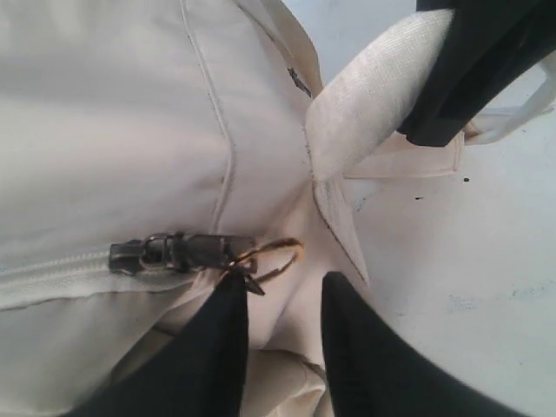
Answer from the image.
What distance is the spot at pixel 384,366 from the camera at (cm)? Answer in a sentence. The estimated depth of the spot at pixel 384,366 from the camera is 7.3 centimeters.
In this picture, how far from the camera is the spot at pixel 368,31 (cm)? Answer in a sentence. The range from the camera to the spot at pixel 368,31 is 51.9 centimeters.
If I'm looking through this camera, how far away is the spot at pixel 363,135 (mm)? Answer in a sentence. The spot at pixel 363,135 has a depth from the camera of 158 millimeters.
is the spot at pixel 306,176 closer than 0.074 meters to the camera no
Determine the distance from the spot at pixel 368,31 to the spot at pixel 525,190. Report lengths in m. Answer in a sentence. The spot at pixel 368,31 and the spot at pixel 525,190 are 0.276 meters apart.
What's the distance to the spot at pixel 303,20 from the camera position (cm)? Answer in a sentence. The estimated depth of the spot at pixel 303,20 from the camera is 56.8 centimeters.
